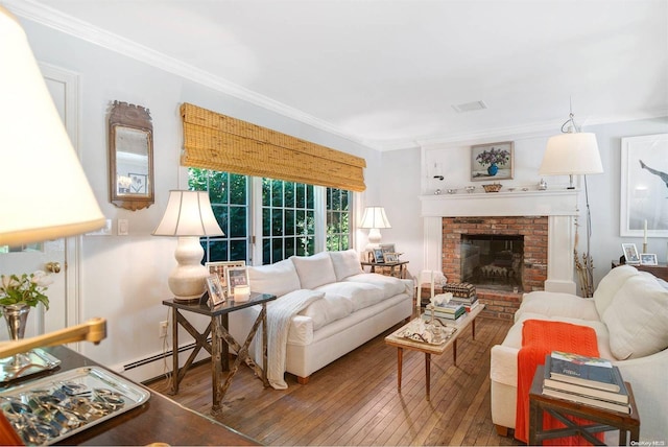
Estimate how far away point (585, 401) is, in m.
1.444
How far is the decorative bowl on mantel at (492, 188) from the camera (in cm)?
483.2
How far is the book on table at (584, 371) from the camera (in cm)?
154.2
